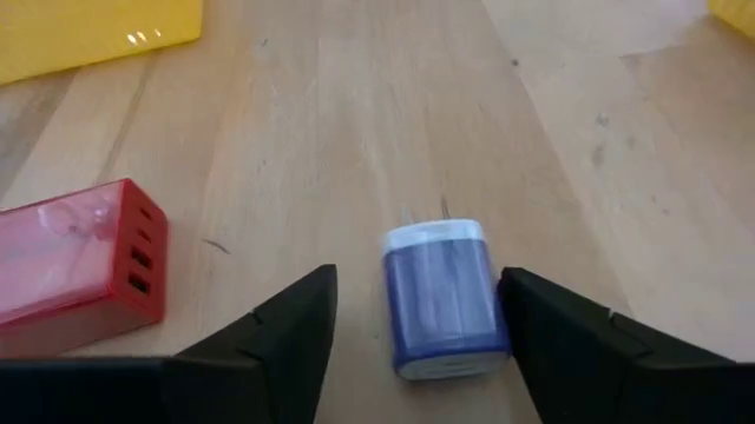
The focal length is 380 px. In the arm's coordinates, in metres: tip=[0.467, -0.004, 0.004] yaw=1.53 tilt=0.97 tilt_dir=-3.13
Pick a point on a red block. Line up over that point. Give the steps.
Red block: at (83, 239)
Spot straight below the gripper: (416, 279)
Offset right in the image ≈ -0.081 m
Offset up in the image ≈ 0.001 m
Image right, in the arm's axes = (cos(yaw), sin(yaw)) = (cos(1.53), sin(1.53)) = (0.041, 0.999)
Image up, in the arm's axes = (-sin(yaw), cos(yaw)) = (-0.999, 0.041)
Move = offset right × image right + offset up × image up = -0.081 × (0.041, 0.999) + 0.001 × (-0.999, 0.041) = (-0.004, -0.081) m
New position = tip + move = (0.467, -0.004) + (-0.004, -0.081) = (0.463, -0.085) m
Distance to move = √((-0.004)² + (-0.081)²) = 0.081 m
Lined up already (within 0.02 m)? 0.081 ≥ 0.02, so no
